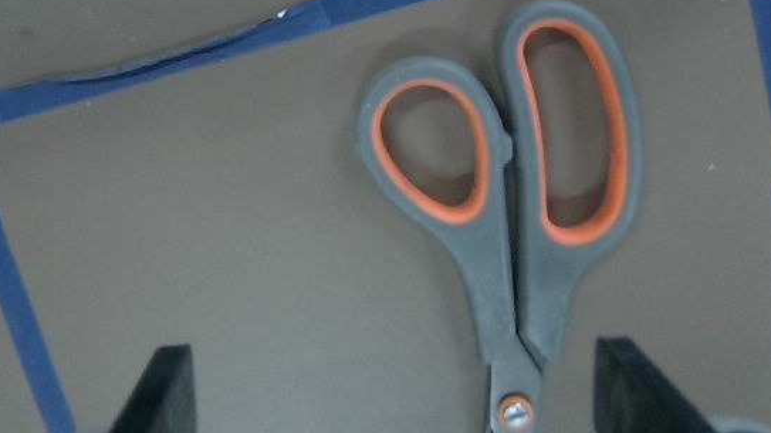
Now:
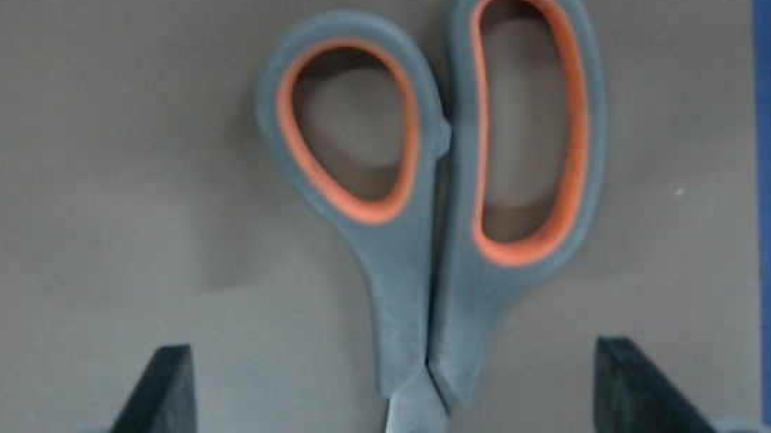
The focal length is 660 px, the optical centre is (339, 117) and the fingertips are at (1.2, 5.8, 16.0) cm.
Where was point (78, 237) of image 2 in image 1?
[226, 261]
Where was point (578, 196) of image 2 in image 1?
[624, 181]
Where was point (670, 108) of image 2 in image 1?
[693, 100]
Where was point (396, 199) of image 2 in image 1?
[475, 202]
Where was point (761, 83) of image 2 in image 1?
[768, 68]
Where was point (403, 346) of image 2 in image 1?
[496, 320]
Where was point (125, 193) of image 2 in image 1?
[258, 222]
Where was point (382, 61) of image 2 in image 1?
[450, 93]
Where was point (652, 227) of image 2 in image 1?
[691, 199]
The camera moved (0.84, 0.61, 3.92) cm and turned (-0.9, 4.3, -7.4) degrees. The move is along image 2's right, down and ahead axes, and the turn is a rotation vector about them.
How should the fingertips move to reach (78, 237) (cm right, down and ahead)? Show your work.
In image 1: (226, 261)
Lens distortion: small
Without the rotation = (226, 261) rotated by (0.9, -4.3, 7.4) degrees = (158, 233)
Shift in x = 158 - 78 = 80 px
Pixels from centre = 158 - 339 = -181 px
Depth = (focal length * move right - pixels from centre * move ahead) / shift = (660 * 0.84 - (-181) * 3.92) / 80 = (554.4 - (-709.52)) / 80 = 1263.92 / 80 = 15.8 cm
Right of the camera = (x - centre x) * depth / focal length = (78 - 339) * 15.8 / 660 = -6.2 cm
Down from the camera = (y - centre y) * depth / focal length = (237 - 117) * 15.8 / 660 = 2.9 cm
Offset = (right, down, depth) - fingertips = (-6.2, 2.9, 15.8) - (1.2, 5.8, 16.0) = (-7.4, -2.9, -0.2) cm
Would closing now pinch that exact spot? no
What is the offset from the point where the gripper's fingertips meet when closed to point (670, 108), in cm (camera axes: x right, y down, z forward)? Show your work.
In image 1: (693, 100)
Lens distortion: small
Without the rotation = (693, 100) rotated by (0.9, -4.3, 7.4) degrees = (632, 131)
Shift in x = 632 - 670 = -38 px
Pixels from centre = 632 - 339 = 293 px
Depth = (focal length * move right - pixels from centre * move ahead) / shift = (660 * 0.84 - 293 * 3.92) / (-38) = (554.4 - 1148.56) / (-38) = -594.16 / (-38) = 15.6 cm
Right of the camera = (x - centre x) * depth / focal length = (670 - 339) * 15.6 / 660 = 7.8 cm
Down from the camera = (y - centre y) * depth / focal length = (108 - 117) * 15.6 / 660 = -0.2 cm
Offset = (right, down, depth) - fingertips = (7.8, -0.2, 15.6) - (1.2, 5.8, 16.0) = (6.6, -6.0, -0.4) cm
Would closing now pinch that exact spot? no
